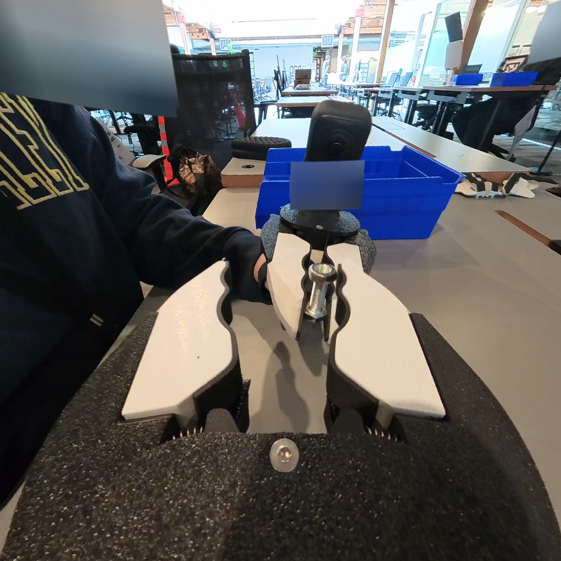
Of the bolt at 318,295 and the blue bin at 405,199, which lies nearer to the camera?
Pretty sure it's the bolt.
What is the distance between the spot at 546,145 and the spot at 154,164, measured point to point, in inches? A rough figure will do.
They're about 216 inches apart.
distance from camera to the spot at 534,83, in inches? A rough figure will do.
It's about 94 inches away.
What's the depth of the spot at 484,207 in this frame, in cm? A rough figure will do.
Around 50 centimetres.
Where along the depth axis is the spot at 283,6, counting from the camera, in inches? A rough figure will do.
Roughly 189 inches.
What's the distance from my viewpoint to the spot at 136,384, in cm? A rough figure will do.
Close to 7 centimetres.
